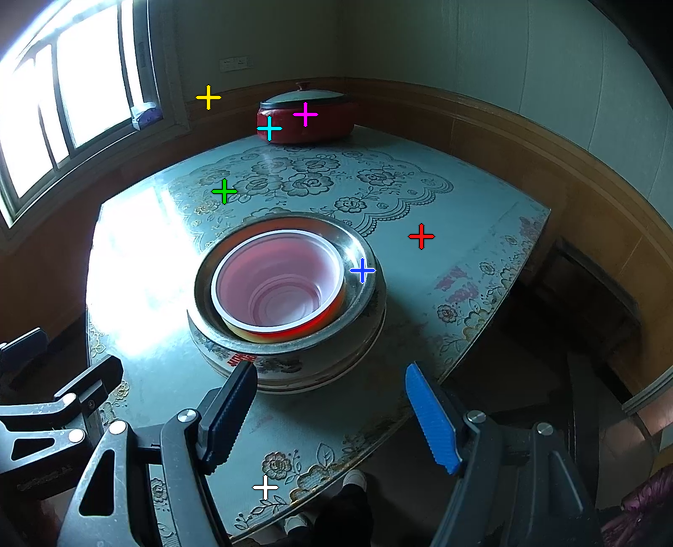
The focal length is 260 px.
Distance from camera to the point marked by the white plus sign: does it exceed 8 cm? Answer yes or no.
yes
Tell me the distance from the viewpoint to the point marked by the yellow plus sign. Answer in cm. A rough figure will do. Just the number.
100
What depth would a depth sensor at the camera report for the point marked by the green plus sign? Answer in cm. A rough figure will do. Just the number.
51
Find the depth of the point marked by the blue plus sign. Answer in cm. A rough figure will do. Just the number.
23
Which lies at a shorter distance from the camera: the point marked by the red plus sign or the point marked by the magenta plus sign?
point marked by the red plus sign
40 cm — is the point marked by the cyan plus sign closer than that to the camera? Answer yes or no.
no
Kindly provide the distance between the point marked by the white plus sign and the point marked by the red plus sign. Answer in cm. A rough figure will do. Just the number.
39
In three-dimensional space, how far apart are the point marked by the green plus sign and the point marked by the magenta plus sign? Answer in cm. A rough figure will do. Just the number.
34
